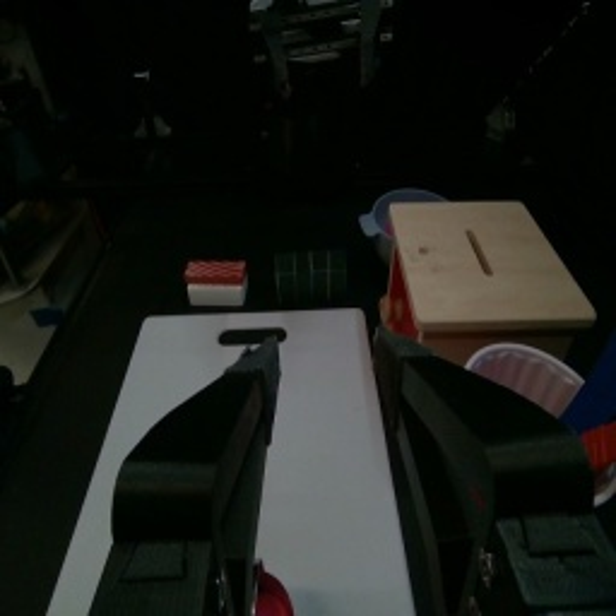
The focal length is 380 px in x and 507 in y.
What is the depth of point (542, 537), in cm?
6.8
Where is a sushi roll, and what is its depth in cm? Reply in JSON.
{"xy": [314, 265], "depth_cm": 46.7}
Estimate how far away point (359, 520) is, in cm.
30.8
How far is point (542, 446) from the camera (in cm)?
7.2
